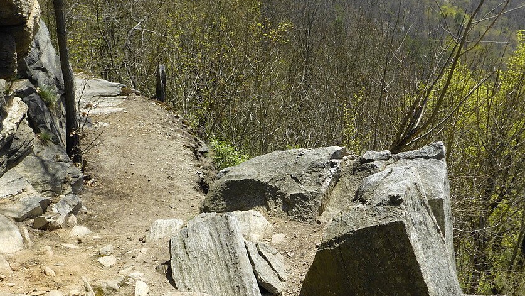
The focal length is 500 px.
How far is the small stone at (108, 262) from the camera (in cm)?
581.6
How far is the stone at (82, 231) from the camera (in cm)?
686.7
